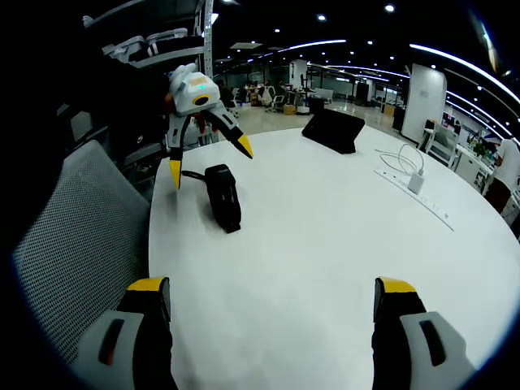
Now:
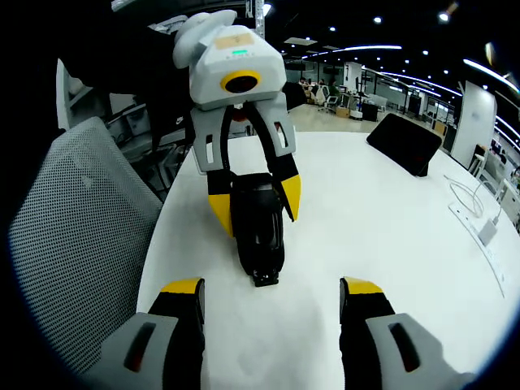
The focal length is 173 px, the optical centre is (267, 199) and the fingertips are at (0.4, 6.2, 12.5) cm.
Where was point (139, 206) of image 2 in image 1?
[132, 209]
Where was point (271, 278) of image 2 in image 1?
[235, 225]
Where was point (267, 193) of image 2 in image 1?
[225, 173]
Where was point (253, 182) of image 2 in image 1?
[216, 169]
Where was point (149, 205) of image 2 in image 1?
[140, 207]
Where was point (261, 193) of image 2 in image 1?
[222, 173]
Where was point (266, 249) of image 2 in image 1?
[229, 204]
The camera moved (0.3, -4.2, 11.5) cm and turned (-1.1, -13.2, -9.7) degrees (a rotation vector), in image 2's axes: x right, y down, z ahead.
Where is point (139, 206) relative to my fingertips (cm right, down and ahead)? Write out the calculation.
In image 1: (132, 209)
Lens distortion: too large to triangulate
Depth ≈ 22.4 cm
Right of the camera ≈ -20.7 cm
Down from the camera ≈ 1.2 cm
From the fingertips = (right, down, depth) − fingertips = (-20.7, 1.2, 22.4) − (0.4, 6.2, 12.5) = (-21.1, -5.0, 9.9) cm
Between the fingers? no
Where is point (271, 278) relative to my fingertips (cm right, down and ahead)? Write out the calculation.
In image 1: (235, 225)
Lens distortion: too large to triangulate
Depth ≈ 15.4 cm
Right of the camera ≈ 0.4 cm
Down from the camera ≈ 7.6 cm
From the fingertips = (right, down, depth) − fingertips = (0.4, 7.6, 15.4) − (0.4, 6.2, 12.5) = (0.0, 1.4, 2.9) cm
Between the fingers? no
